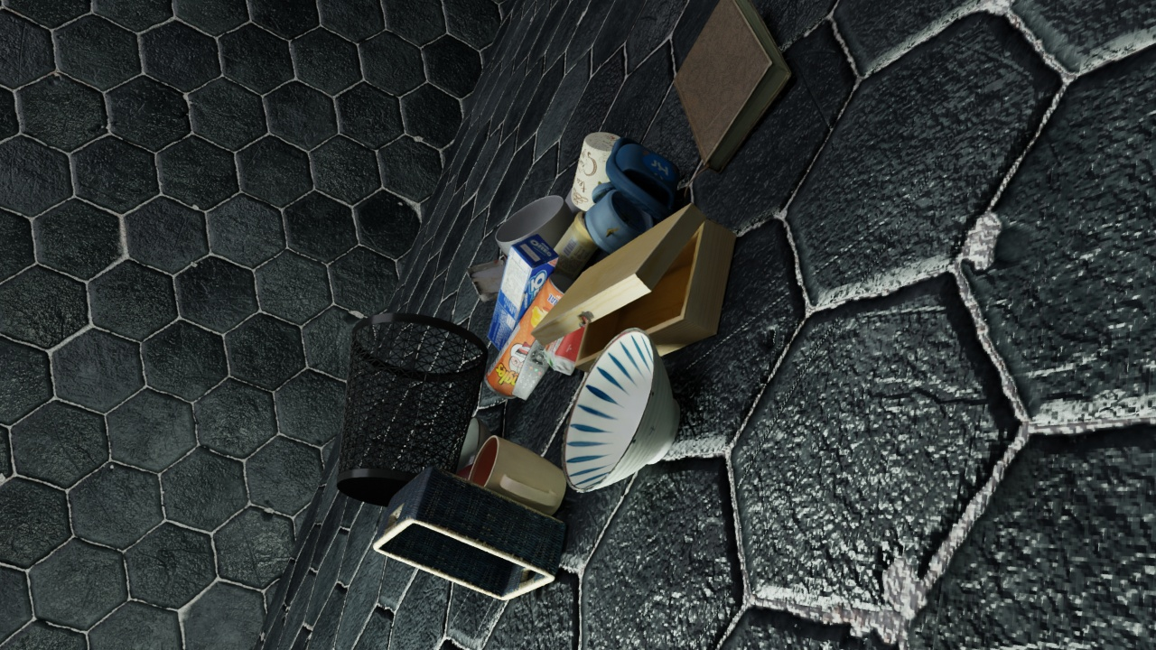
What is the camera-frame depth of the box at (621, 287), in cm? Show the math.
Opposite edges: (542, 344), (725, 227)
Real span parallel to the image plane ≈ 25.0 cm
Span in the image = sqrt((725 - 542)^2 + (344 - 227)^2) = 217 px
Focal length ≈ 830 px
Depth = focal length * real span / span in the image = 830 * 25.0 / 217 = 95.6 cm
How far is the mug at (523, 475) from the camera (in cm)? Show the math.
Opposite edges: (476, 455), (564, 493)
Real span parallel to the image plane ≈ 11.8 cm
Span in the image = sqrt((564 - 476)^2 + (493 - 455)^2) = 96 px
Depth = focal length * real span / span in the image = 830 * 11.8 / 96 = 102.0 cm
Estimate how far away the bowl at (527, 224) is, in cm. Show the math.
Opposite edges: (500, 251), (569, 207)
Real span parallel to the image plane ≈ 13.5 cm
Span in the image = sqrt((569 - 500)^2 + (251 - 207)^2) = 82 px
Depth = focal length * real span / span in the image = 830 * 13.5 / 82 = 136.6 cm
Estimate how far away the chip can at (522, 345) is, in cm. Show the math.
Opposite edges: (571, 280), (500, 394)
Real span parallel to the image plane ≈ 20.7 cm
Span in the image = sqrt((571 - 500)^2 + (394 - 280)^2) = 134 px
Depth = focal length * real span / span in the image = 830 * 20.7 / 134 = 128.2 cm
